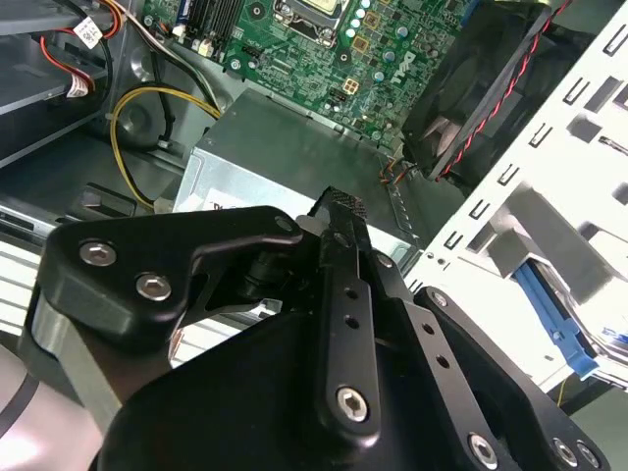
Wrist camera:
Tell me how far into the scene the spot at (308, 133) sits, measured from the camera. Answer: around 31.0 cm
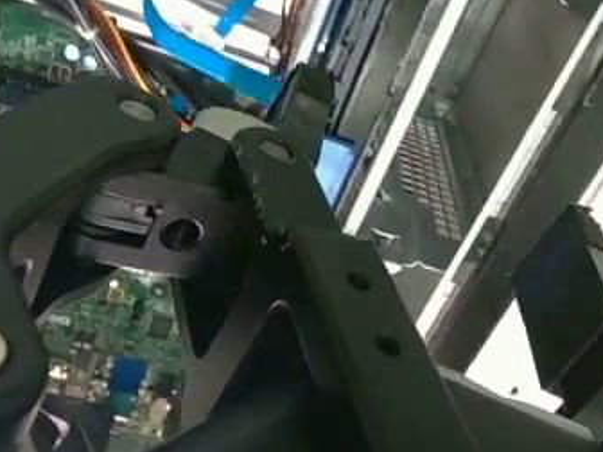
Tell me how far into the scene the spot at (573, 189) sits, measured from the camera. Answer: around 23.0 cm
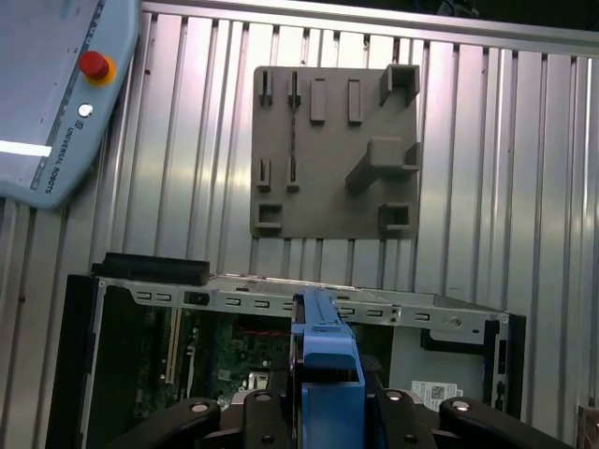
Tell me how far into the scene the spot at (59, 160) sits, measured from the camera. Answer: around 42.3 cm
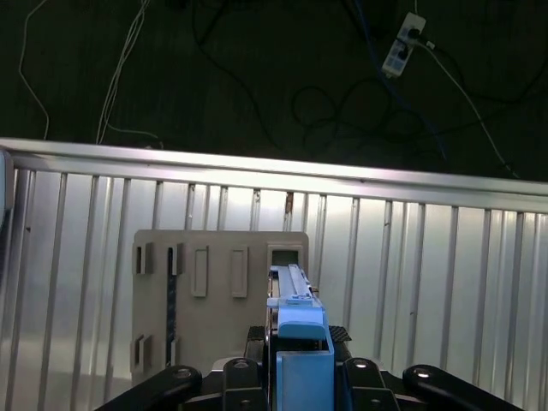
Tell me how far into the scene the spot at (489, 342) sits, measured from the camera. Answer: around 40.2 cm
